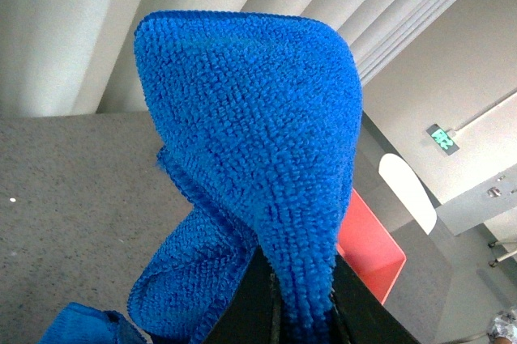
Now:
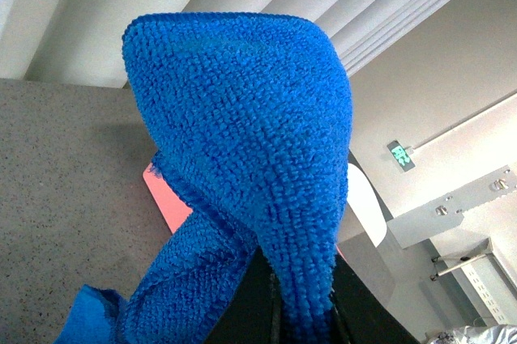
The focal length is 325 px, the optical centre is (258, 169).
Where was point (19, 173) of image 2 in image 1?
[106, 194]
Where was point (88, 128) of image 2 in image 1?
[153, 148]
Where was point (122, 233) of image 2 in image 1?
hidden
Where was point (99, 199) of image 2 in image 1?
[171, 210]
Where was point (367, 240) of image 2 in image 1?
[418, 229]
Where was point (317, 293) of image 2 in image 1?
on the gripper
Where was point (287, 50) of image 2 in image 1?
moved
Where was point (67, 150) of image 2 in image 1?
[139, 170]
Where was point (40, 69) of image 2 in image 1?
[108, 101]
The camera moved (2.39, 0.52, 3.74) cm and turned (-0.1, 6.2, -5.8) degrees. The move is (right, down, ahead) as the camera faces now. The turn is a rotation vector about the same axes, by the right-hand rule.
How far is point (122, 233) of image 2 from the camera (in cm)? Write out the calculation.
In image 1: hidden, so can't triangulate
Depth ≈ 41.5 cm
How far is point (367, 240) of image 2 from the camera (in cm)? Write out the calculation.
In image 1: (418, 229)
Lens distortion: small
Without the rotation = (418, 229) rotated by (0.1, -6.2, 5.8) degrees = (370, 239)
Parallax in x = 370 - 367 = 3 px, too small to triangulate
Depth ≈ 94.5 cm
